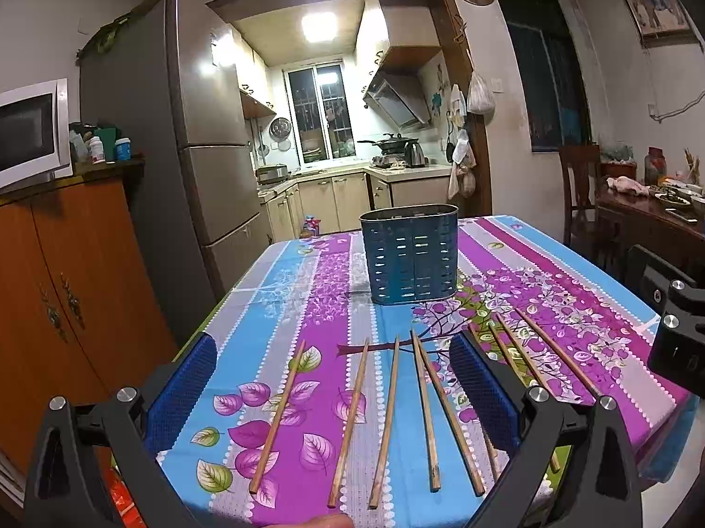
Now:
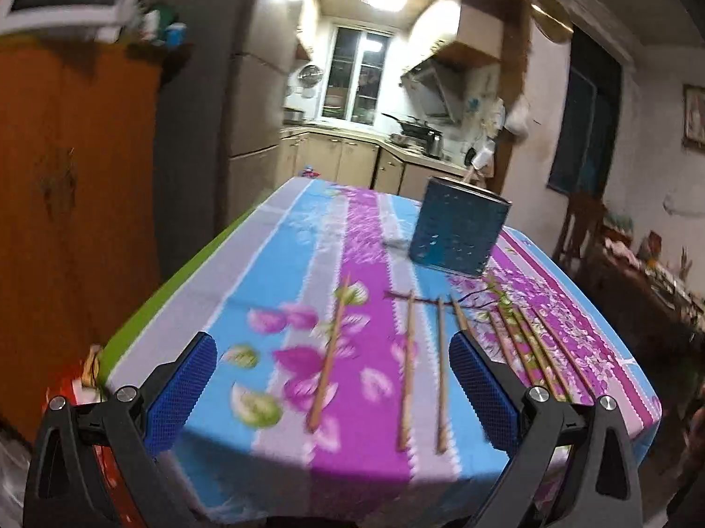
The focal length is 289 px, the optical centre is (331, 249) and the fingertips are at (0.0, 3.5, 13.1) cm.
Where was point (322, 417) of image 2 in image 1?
[262, 481]
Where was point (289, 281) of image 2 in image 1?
[251, 361]
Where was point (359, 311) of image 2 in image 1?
[309, 377]
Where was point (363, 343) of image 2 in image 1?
[309, 408]
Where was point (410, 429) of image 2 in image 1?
[343, 488]
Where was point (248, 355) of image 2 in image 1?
[210, 435]
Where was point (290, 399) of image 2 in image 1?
[239, 468]
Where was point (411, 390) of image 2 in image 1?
[348, 448]
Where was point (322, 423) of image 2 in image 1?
[262, 487]
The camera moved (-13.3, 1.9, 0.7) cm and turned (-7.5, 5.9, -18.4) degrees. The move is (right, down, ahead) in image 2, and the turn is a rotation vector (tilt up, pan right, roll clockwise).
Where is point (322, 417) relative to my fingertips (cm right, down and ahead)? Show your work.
In image 1: (262, 481)
Lens distortion: too large to triangulate
Estimated depth ≈ 19.9 cm
Right of the camera ≈ -0.7 cm
Down from the camera ≈ 13.2 cm
Offset = (right, down, depth) - fingertips = (-0.7, 13.2, 19.9) - (0.0, 3.5, 13.1) = (-0.7, 9.7, 6.8) cm
Is that point where the fingertips would close? no
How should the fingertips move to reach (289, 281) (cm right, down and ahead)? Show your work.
In image 1: (251, 361)
Lens distortion: too large to triangulate
Estimated depth ≈ 36.2 cm
Right of the camera ≈ -5.4 cm
Down from the camera ≈ 4.1 cm
Offset = (right, down, depth) - fingertips = (-5.4, 4.1, 36.2) - (0.0, 3.5, 13.1) = (-5.4, 0.6, 23.1) cm
Is that point where the fingertips would close? no
